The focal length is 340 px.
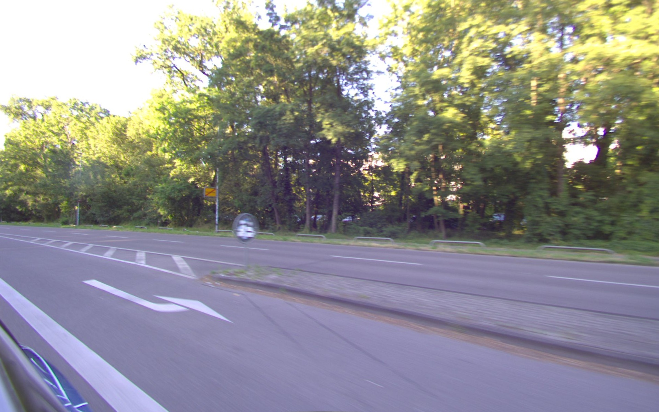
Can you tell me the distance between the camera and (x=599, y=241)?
13.4m

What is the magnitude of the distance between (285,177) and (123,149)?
31337mm

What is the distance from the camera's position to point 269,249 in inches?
538

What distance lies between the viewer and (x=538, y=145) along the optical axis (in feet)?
40.2

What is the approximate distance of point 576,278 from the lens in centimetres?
704

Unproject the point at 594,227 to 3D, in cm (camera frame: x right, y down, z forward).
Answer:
(1050, 86, 1331)

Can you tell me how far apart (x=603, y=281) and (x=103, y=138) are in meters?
55.8

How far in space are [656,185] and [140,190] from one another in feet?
149

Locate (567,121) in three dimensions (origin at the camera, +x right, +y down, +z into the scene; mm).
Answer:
(9907, -3323, 13981)

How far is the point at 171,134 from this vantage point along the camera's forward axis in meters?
28.5

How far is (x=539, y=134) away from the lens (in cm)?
1188

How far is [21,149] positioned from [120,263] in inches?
2320

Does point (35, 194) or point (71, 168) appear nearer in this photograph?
point (71, 168)

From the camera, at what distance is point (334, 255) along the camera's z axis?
457 inches

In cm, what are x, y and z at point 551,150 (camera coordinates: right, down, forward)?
(934, -219, 1412)

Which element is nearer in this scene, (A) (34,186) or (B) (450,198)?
(B) (450,198)

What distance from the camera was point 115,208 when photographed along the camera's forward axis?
37816mm

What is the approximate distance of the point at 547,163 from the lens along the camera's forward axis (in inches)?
552

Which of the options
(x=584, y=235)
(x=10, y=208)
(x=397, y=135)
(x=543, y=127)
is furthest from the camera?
(x=10, y=208)

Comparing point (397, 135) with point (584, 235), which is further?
point (397, 135)

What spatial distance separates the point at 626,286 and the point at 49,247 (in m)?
21.2

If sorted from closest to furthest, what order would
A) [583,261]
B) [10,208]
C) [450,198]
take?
[583,261], [450,198], [10,208]

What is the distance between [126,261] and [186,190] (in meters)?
19.2
